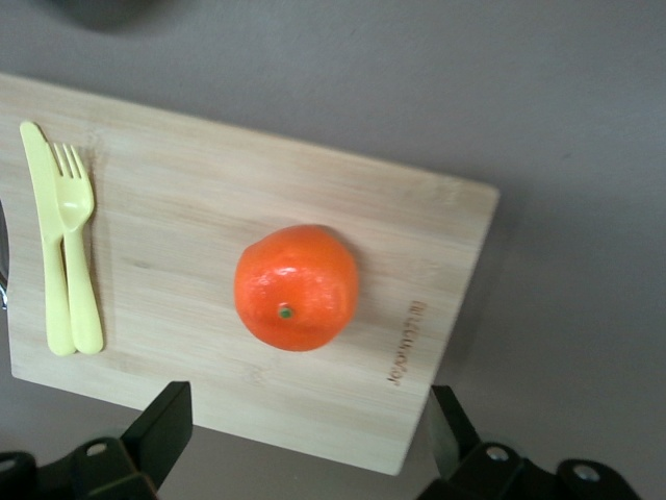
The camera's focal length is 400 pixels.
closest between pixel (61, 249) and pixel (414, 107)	Pixel (414, 107)
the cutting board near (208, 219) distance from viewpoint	272 mm
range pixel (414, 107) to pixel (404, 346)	162 mm
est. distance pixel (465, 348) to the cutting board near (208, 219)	205 mm
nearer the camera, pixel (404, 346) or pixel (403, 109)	Pixel (403, 109)
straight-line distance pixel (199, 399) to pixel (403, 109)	265 mm
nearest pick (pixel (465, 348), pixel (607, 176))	Pixel (607, 176)
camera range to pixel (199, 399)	321 mm
